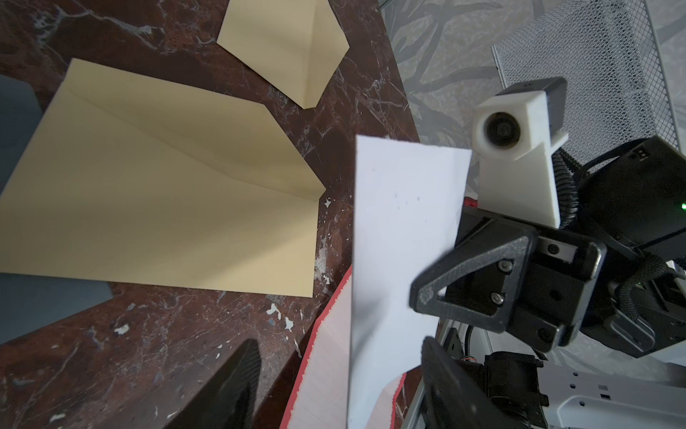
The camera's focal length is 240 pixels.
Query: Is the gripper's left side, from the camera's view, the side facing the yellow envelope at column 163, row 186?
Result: Yes
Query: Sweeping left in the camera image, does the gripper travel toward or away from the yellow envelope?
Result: Toward
